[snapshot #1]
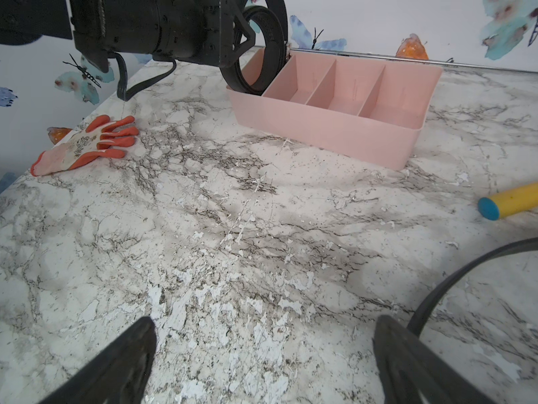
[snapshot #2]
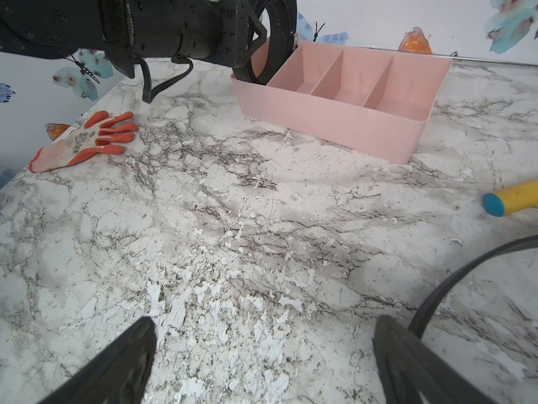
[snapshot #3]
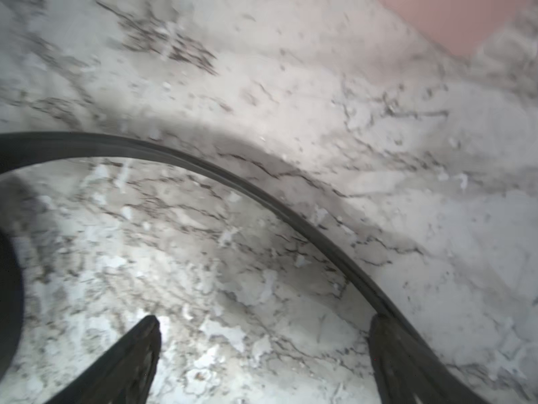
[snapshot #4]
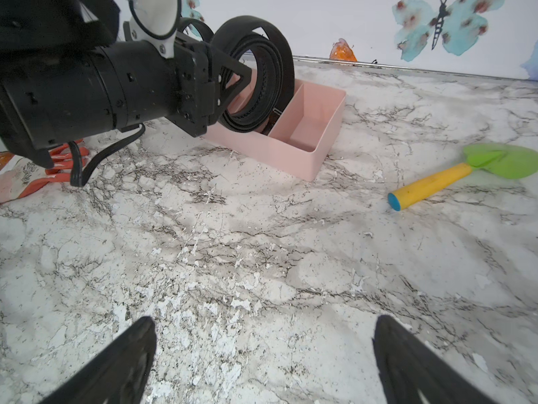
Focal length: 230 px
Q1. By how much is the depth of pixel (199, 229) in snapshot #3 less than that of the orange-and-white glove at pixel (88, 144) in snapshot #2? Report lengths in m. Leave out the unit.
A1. 0.303

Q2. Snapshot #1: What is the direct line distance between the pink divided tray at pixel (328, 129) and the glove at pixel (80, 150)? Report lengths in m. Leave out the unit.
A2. 0.482

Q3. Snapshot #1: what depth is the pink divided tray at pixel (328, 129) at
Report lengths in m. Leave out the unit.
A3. 0.321

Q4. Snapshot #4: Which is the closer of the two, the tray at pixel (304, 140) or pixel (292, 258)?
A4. pixel (292, 258)

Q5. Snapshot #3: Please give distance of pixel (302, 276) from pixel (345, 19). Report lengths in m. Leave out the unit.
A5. 0.141

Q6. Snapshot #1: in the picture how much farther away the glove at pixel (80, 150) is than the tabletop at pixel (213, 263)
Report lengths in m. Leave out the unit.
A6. 0.144

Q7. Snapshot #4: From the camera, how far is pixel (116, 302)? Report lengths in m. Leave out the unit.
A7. 0.318

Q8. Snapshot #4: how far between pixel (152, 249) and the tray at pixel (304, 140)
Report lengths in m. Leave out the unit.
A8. 0.300

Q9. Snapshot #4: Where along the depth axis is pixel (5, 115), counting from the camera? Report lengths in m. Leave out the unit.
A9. 0.116

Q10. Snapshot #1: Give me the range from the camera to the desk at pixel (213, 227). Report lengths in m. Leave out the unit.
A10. 0.322

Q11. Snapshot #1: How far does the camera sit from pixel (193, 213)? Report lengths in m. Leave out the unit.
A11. 0.341

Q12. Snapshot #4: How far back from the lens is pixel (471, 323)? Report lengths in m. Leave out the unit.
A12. 0.256

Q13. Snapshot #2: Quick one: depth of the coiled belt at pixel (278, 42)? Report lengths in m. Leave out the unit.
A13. 0.345

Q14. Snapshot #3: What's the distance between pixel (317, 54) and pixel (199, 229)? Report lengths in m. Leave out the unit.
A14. 0.118

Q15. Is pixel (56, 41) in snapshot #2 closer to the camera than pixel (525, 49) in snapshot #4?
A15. yes

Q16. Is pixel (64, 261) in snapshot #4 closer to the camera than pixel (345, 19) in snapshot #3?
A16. no

